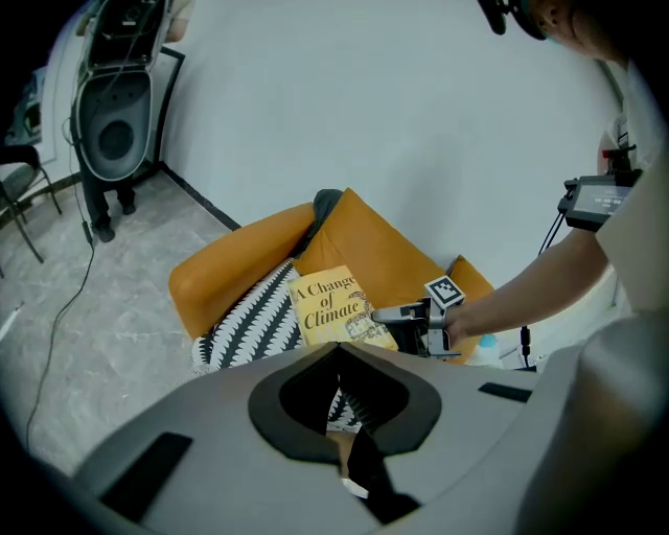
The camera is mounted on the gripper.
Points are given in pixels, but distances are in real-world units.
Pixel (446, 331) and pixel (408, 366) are 25.9cm apart.
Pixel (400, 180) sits 49.6cm from the camera.
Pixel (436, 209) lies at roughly 50.2cm from the camera.
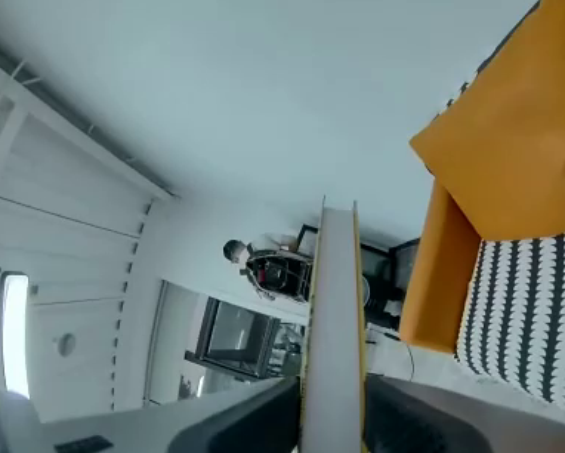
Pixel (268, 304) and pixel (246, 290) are 20.1cm apart.
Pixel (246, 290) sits 172.2cm from the camera.
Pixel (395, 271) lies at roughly 146.5cm from the camera.
